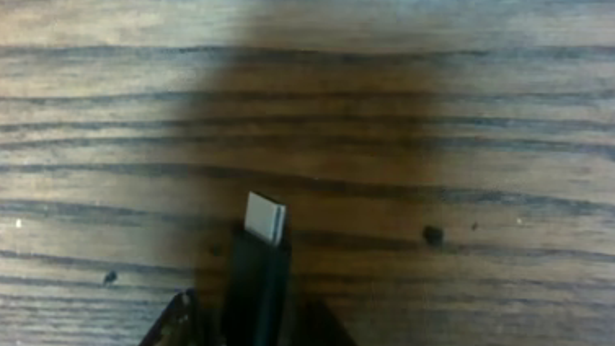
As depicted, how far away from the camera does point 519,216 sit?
0.306ft

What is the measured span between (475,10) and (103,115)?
6.8 cm

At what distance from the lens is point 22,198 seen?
100mm

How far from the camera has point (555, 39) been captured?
0.09 meters

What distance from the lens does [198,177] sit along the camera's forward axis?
9.7cm

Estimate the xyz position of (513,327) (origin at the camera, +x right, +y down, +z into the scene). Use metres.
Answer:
(0.035, 0.027, 0.097)

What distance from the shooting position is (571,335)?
0.318 ft

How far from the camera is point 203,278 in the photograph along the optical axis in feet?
0.33

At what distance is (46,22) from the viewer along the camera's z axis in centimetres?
9.3

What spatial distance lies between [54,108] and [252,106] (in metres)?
0.04

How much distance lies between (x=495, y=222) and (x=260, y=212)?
40 mm

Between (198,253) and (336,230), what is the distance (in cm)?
2.6

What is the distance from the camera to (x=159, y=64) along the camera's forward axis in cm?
9.3

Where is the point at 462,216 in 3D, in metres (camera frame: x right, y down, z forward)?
(0.026, 0.007, 0.094)

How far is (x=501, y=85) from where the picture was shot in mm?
89

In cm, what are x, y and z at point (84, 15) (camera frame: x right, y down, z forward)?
(-4.1, -2.9, 9.2)

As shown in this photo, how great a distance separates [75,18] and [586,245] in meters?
0.10

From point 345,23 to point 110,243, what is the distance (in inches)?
2.38
